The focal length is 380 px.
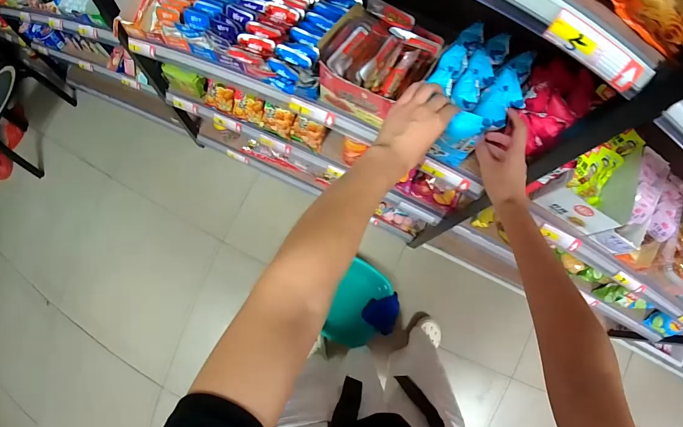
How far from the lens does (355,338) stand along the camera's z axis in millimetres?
1216

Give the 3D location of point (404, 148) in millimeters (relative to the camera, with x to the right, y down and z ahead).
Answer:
(69, -73, 415)

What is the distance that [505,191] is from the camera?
0.42m

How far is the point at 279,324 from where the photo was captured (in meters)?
0.23

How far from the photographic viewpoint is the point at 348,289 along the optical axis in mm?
1284

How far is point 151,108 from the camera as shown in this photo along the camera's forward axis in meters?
1.35

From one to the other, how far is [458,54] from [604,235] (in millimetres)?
443

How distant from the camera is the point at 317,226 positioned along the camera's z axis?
0.28 metres

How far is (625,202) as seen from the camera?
53.1 centimetres

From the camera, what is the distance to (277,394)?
0.661 ft

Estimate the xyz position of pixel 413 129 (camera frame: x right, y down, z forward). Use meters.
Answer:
(0.080, -0.098, 0.420)

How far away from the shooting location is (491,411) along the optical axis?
1238mm

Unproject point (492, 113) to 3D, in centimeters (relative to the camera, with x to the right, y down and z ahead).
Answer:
(21.7, -15.4, 51.4)

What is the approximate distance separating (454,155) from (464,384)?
3.378 feet
